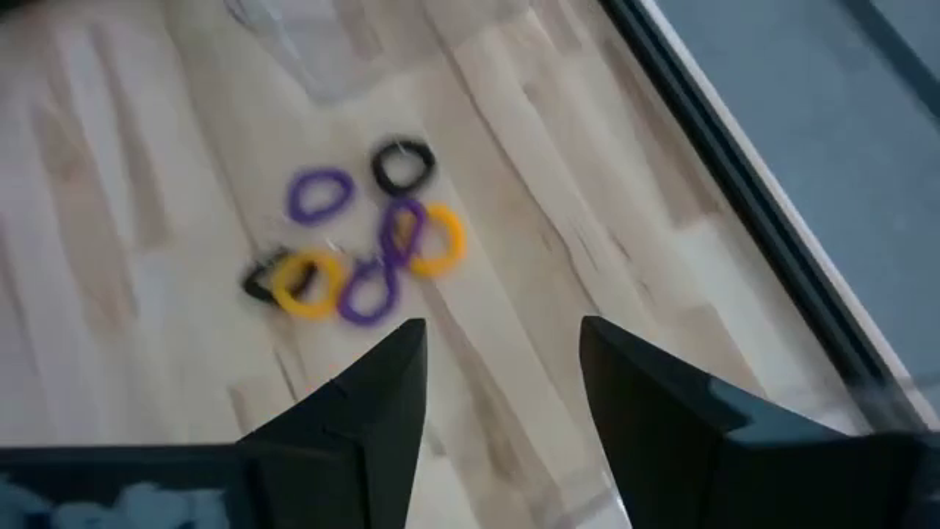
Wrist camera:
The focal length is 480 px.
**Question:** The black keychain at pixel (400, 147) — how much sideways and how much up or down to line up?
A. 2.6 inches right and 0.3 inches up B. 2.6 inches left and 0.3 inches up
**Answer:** B. 2.6 inches left and 0.3 inches up

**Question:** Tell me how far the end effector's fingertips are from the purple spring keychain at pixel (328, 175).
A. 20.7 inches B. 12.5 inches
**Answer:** B. 12.5 inches

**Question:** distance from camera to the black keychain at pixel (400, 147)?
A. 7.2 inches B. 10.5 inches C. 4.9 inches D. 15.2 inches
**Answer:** D. 15.2 inches

